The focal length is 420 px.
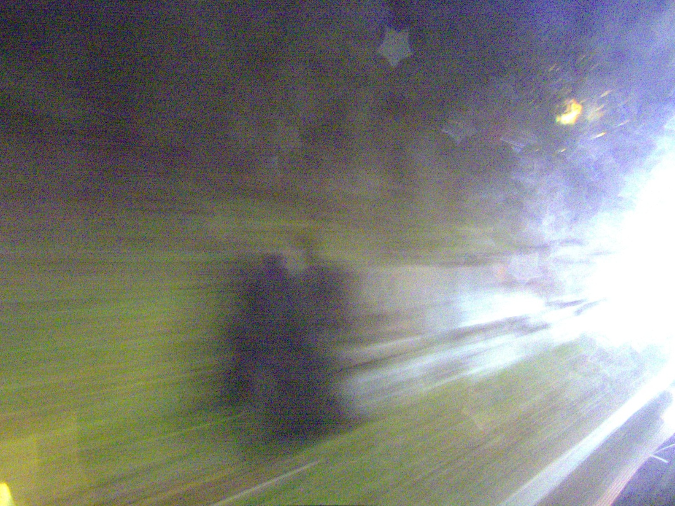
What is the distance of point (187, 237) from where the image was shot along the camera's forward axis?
15.2 feet

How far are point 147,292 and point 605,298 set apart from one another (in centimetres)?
681

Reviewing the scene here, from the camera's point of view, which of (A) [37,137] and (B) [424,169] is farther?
(B) [424,169]

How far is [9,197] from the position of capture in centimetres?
375

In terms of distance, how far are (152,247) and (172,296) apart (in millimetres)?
722

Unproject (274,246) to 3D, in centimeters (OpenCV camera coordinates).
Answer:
(-73, -7, 480)

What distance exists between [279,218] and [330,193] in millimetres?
1415

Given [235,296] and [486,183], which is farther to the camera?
[486,183]

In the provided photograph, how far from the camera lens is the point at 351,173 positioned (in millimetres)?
7359

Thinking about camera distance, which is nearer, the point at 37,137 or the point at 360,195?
the point at 37,137

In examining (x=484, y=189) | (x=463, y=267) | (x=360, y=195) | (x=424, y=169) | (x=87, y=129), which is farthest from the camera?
(x=484, y=189)

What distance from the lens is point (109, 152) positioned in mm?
4946

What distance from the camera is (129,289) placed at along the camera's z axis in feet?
12.4

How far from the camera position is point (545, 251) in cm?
520

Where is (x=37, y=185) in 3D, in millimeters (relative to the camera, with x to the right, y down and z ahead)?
(-2975, -642, 4072)

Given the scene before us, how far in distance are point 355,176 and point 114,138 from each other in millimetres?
3883

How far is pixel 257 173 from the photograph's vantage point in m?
6.16

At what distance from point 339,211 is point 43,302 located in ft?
13.7

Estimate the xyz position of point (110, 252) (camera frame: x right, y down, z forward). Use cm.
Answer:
(-219, 0, 399)

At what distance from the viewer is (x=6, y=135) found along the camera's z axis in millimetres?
4180

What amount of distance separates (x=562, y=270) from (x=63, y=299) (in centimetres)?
542

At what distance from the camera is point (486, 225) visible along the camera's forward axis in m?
8.63

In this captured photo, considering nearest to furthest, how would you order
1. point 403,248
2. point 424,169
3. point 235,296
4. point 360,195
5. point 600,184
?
point 235,296, point 403,248, point 360,195, point 424,169, point 600,184
